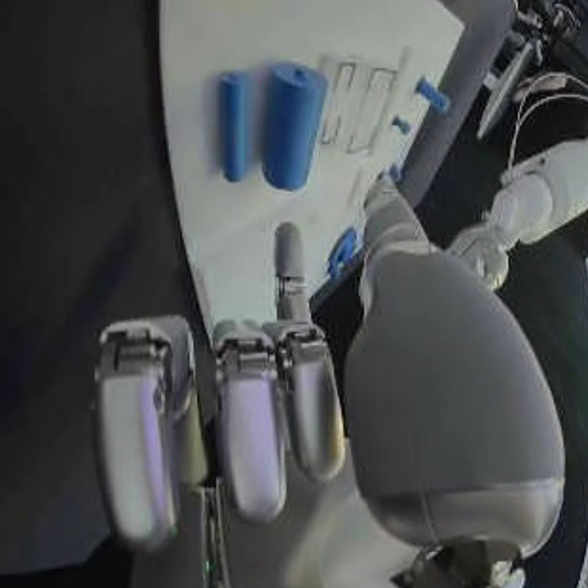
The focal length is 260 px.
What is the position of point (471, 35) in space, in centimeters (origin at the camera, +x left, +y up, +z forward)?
(-26.5, 34.3, 26.2)

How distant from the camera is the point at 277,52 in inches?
4.94

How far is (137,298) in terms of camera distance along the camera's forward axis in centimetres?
16.3

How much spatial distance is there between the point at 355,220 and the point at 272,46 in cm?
29.8

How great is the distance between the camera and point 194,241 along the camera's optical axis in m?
0.173

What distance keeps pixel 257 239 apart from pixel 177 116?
12.6cm

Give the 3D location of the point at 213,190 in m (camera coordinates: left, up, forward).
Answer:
(0.054, 0.053, 0.160)

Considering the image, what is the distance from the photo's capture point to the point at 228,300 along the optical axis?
0.830ft

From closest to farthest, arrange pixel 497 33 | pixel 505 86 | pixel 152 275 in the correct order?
pixel 152 275
pixel 497 33
pixel 505 86

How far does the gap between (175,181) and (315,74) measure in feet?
0.303

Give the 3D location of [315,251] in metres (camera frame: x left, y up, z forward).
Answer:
(-0.030, 0.047, 0.352)

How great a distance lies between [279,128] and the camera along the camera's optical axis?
0.454 feet

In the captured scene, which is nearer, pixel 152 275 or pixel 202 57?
pixel 202 57

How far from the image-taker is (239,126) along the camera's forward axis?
0.123 m

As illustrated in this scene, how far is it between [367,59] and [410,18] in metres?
0.065

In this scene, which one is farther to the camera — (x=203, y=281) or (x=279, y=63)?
(x=203, y=281)

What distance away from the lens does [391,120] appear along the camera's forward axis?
0.262m

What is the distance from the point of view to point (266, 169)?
0.165 m

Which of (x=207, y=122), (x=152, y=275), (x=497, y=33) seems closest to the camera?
(x=207, y=122)

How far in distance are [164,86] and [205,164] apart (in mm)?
48

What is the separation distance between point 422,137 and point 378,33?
0.291 metres

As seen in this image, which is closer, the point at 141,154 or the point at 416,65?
the point at 141,154

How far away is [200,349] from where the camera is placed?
0.265 metres
